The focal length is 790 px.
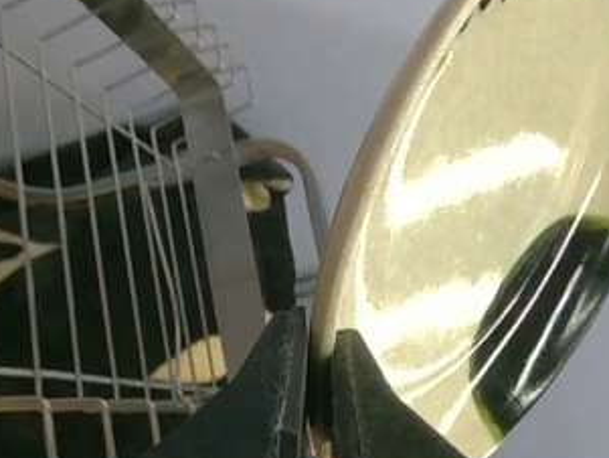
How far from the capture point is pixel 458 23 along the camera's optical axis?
4.89 inches

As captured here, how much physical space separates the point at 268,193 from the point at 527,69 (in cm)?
60.0

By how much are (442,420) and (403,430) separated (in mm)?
117

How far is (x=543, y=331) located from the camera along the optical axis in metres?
0.220

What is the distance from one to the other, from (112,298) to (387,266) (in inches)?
20.82

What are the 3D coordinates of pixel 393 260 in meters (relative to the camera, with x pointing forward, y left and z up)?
(0.169, -0.019, -0.007)

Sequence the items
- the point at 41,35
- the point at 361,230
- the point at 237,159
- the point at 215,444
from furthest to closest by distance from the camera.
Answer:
the point at 41,35 > the point at 237,159 > the point at 361,230 > the point at 215,444

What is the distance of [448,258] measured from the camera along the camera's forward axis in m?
0.188

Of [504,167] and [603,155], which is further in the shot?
[603,155]

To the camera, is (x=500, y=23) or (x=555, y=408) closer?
(x=500, y=23)

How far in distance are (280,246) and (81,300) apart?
0.775ft

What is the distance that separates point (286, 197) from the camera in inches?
34.65

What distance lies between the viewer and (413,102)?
0.403 ft

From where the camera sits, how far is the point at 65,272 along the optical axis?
643mm

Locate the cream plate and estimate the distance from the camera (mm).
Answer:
[514,148], 193 mm

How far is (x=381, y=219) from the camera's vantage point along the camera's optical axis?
160 millimetres

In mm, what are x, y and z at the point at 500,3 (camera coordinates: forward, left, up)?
(162, -40, 46)

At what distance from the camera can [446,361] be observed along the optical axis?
20.0 cm
